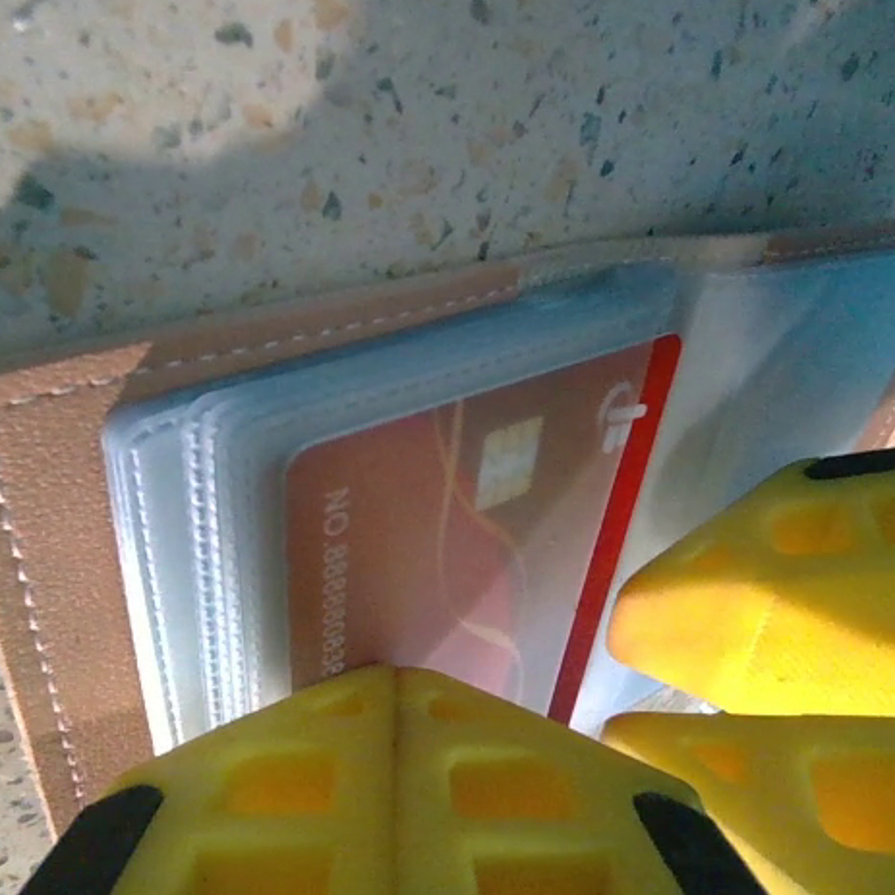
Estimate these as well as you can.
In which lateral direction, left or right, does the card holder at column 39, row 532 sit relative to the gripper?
With respect to the fingers, the card holder at column 39, row 532 is located on the left.

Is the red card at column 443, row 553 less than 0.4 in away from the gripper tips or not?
No

